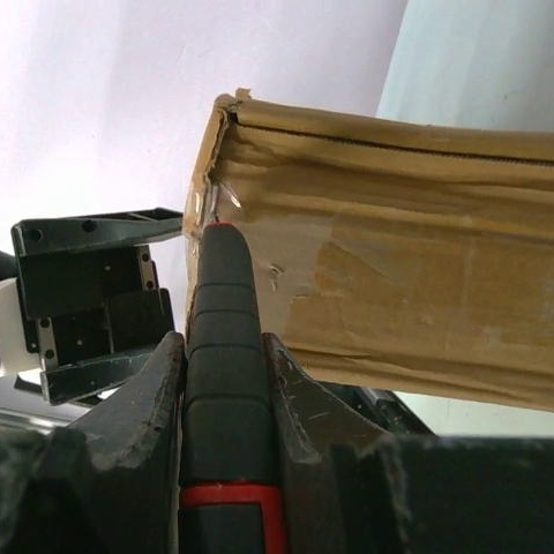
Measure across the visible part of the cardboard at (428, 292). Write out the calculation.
Real span: about 12.3 cm
Endpoints: (414, 392), (452, 128)
Span in the image = sqrt((452 - 414)^2 + (392 - 128)^2) = 267 px
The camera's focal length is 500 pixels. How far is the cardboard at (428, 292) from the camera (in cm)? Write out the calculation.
Depth = focal length * real span / span in the image = 500 * 12.3 / 267 = 23.0 cm
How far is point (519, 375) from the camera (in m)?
0.23
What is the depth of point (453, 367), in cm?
23.6
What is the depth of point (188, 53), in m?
0.84
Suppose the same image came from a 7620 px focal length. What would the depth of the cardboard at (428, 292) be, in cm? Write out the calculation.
Depth = focal length * real span / span in the image = 7620 * 12.3 / 267 = 351.0 cm
